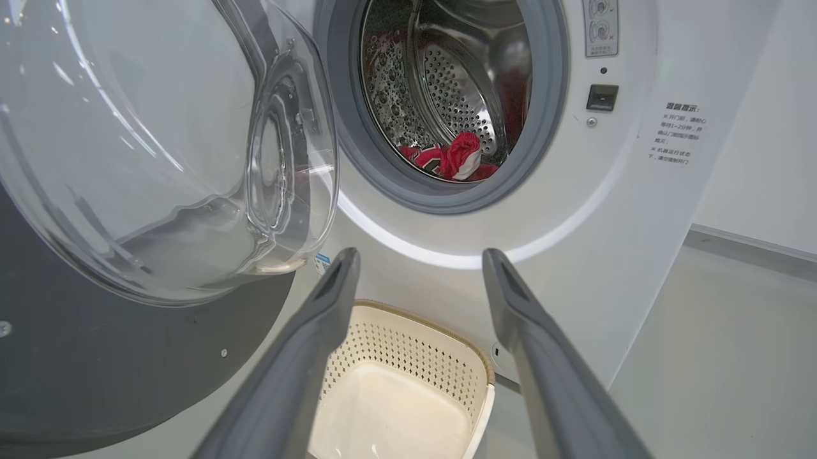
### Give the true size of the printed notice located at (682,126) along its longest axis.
4.4 cm.

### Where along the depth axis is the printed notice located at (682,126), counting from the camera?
22.1 cm.

